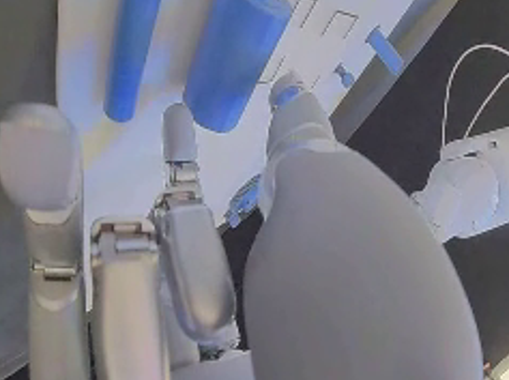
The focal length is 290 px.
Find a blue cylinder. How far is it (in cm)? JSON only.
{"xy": [245, 20], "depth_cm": 10.7}
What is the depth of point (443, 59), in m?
0.626
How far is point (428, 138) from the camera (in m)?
0.712
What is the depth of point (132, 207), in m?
0.203
